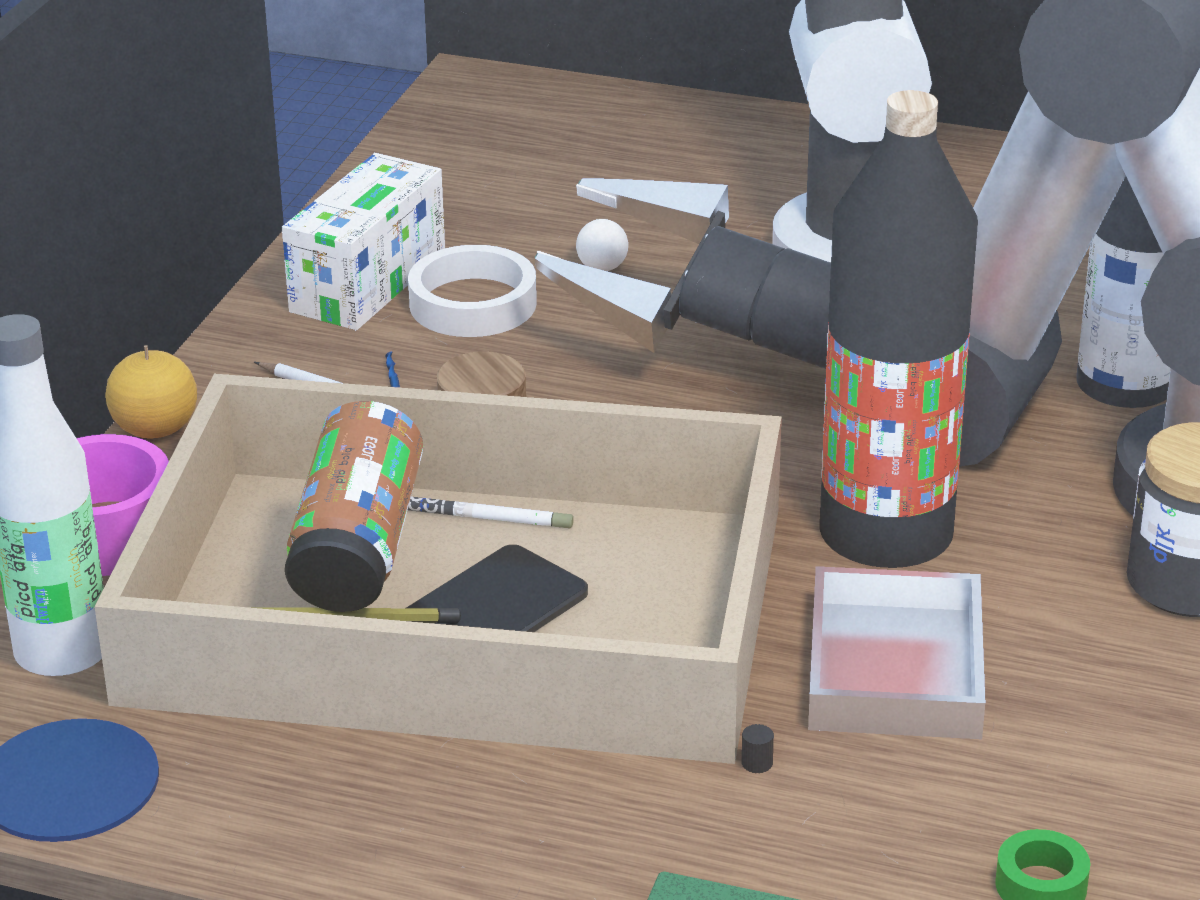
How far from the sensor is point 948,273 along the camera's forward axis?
5.301 feet

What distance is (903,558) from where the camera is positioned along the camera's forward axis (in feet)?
5.664

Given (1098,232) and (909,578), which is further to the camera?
(1098,232)

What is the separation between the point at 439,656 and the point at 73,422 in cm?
74.7

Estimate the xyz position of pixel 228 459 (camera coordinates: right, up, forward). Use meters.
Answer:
(-0.249, -0.006, 1.800)

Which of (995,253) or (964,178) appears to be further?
(964,178)

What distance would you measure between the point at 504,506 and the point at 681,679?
0.933 feet

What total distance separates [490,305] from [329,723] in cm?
45.8

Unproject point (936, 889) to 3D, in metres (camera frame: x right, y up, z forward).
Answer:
(0.186, -0.242, 1.481)

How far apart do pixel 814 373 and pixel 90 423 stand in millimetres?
659

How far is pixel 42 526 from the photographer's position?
1584 millimetres

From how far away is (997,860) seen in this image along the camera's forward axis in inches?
58.13

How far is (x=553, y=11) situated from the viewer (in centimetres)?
231.5

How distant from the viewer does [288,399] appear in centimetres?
178.0

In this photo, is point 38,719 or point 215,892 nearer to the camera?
point 215,892

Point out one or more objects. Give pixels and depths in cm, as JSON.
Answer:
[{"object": "tray", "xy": [897, 653], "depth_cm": 165.1}]

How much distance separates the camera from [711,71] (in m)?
2.297

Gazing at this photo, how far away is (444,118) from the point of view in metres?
2.268
